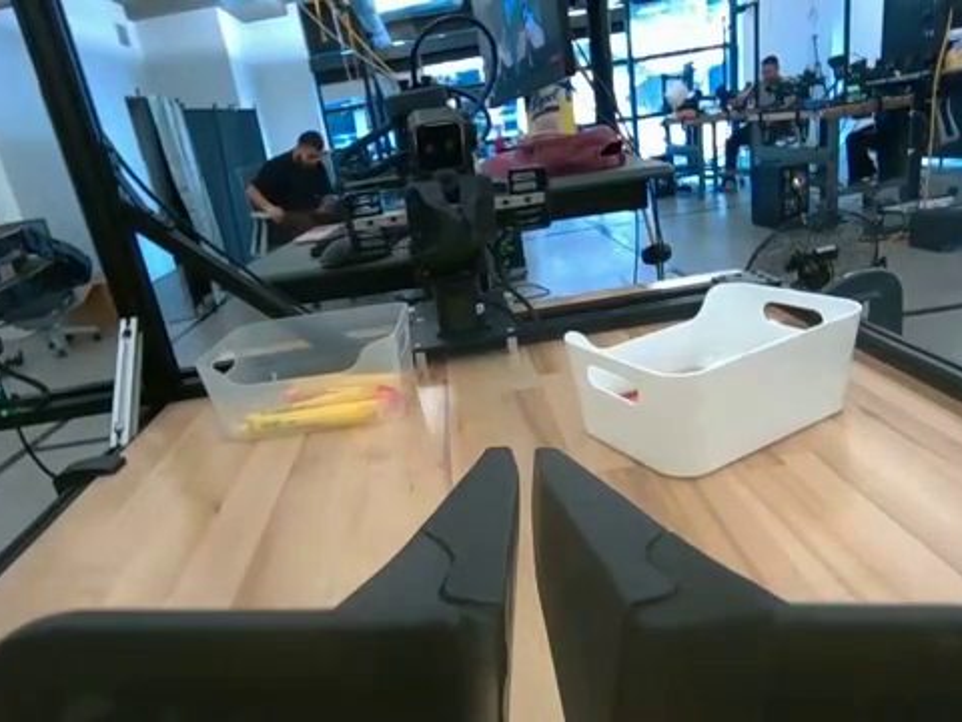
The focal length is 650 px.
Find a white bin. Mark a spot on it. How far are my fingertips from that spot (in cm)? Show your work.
Where the fingertips would meet: at (526, 475), depth ≈ 10.9 cm
White bin: at (716, 384), depth ≈ 41.7 cm
Ahead = object depth - fingertip depth = 41.7 - 10.9 = 30.8 cm
Right of the fingertips ≈ 15.2 cm
Down from the fingertips ≈ -0.6 cm
Total distance = sqrt(ahead^2 + right^2 + down^2) = sqrt(30.8^2 + 15.2^2 + (-0.6)^2) = 34.4 cm
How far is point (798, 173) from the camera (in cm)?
421.6
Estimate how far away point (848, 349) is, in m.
0.478
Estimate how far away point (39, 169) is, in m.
4.707
